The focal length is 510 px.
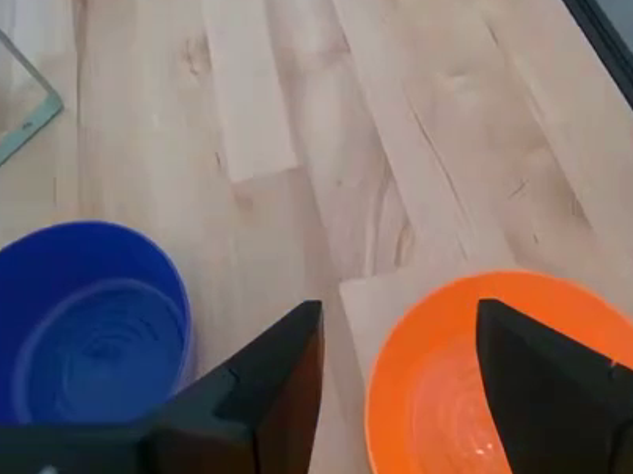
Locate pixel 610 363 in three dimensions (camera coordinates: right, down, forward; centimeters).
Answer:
(4.3, 1.9, 7.1)

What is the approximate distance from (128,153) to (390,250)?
0.174 m

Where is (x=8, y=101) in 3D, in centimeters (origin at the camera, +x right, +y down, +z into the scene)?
(-20.6, -9.1, 35.6)

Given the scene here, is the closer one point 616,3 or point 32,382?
point 32,382

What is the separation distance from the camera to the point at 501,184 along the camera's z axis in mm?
276

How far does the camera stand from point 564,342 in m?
0.079

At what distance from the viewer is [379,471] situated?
0.601 feet

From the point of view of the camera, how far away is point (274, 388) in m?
0.069

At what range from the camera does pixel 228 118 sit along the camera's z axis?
0.323 metres

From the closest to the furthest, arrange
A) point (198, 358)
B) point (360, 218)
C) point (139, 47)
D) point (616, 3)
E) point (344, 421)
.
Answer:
point (344, 421), point (198, 358), point (360, 218), point (139, 47), point (616, 3)

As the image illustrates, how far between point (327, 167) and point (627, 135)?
0.572ft

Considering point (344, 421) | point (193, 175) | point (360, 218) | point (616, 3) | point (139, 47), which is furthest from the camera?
point (616, 3)

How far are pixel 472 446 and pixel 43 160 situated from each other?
297mm

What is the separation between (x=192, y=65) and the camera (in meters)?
0.348

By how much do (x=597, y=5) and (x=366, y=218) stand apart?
22.0 cm

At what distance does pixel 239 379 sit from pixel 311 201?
0.221 meters

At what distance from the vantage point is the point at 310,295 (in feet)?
0.867

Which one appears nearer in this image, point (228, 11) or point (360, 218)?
point (360, 218)

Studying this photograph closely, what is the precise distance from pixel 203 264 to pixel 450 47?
20.7cm

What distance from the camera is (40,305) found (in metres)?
0.270

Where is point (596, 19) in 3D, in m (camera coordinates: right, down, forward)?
(0.183, -0.143, 0.318)

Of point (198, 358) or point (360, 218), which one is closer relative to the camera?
point (198, 358)

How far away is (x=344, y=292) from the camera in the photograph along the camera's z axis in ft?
0.861
